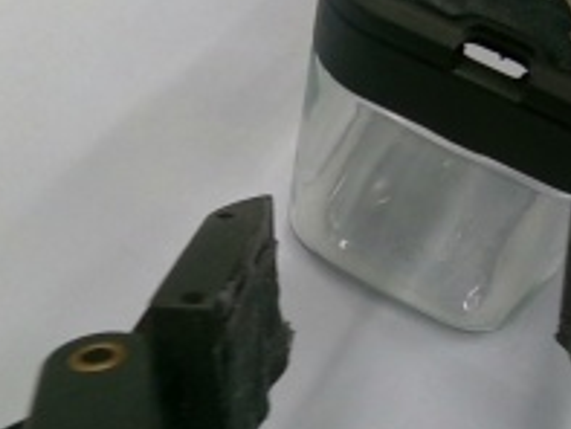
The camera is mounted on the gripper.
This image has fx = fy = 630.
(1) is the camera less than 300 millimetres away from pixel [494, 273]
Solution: yes
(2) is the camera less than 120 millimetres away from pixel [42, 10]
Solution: no
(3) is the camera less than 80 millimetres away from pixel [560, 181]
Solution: no
